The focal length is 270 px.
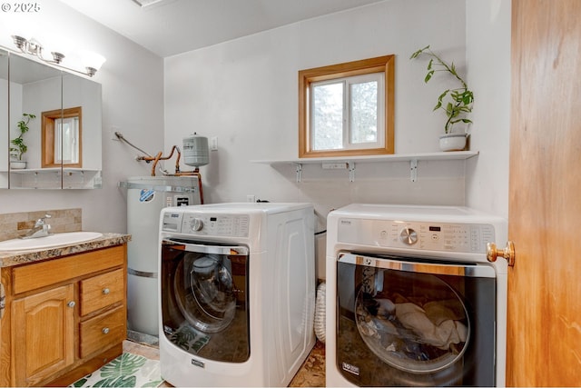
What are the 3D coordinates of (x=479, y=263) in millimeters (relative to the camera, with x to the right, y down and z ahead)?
(709, 262, 1003)

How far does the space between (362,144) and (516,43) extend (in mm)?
1321

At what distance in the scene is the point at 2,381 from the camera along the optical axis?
1226 millimetres

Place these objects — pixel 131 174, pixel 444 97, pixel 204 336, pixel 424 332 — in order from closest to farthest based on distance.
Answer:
pixel 424 332
pixel 204 336
pixel 444 97
pixel 131 174

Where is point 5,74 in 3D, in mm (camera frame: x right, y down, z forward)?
(-1719, -718, 1616)

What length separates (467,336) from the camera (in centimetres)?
101

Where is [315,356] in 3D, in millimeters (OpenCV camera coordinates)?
(169, 1102, 1815)

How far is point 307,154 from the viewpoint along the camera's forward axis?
2.15 metres

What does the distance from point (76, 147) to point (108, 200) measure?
0.47 metres

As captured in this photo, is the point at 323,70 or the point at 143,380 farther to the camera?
the point at 323,70

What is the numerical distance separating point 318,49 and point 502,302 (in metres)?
2.00

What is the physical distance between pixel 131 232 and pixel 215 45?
71.7 inches

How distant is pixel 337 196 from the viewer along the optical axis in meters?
2.07

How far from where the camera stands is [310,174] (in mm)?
2154

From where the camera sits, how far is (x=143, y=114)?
2.51 m

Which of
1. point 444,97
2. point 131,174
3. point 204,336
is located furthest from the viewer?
point 131,174

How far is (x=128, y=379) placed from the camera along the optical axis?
1626mm

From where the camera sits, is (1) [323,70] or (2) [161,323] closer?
(2) [161,323]

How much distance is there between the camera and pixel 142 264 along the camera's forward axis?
214 centimetres

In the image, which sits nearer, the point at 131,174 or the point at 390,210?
the point at 390,210

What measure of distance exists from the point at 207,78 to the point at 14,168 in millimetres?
1586

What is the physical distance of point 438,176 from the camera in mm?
1833

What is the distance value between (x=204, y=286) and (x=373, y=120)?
1632 millimetres
